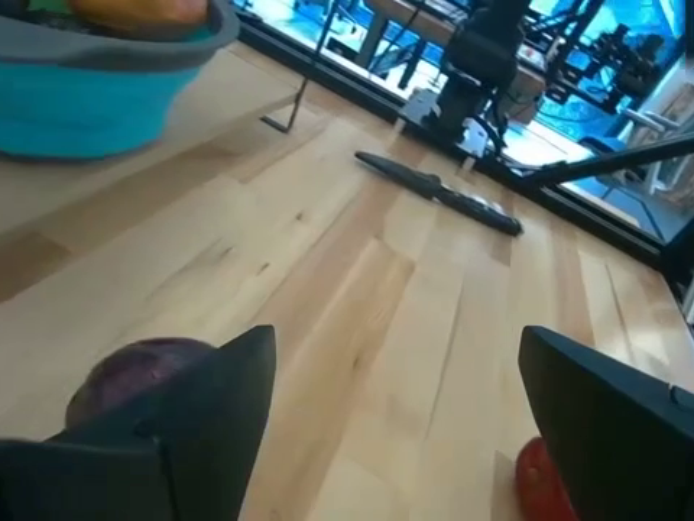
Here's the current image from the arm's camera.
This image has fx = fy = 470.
Prompt: Which is farther out, pixel (x=687, y=267) or pixel (x=460, y=484)?
Response: Pixel (x=687, y=267)

Prompt: How far from the camera would you say pixel (x=31, y=397) is, in centimetres? No need to be exact.
Response: 20 centimeters

Prompt: For pixel (x=446, y=226) and pixel (x=545, y=391), whose distance to the camera is larger?
Response: Pixel (x=446, y=226)

Prompt: For this photo, is pixel (x=184, y=408) or pixel (x=125, y=353) closer to the camera?
Response: Pixel (x=184, y=408)

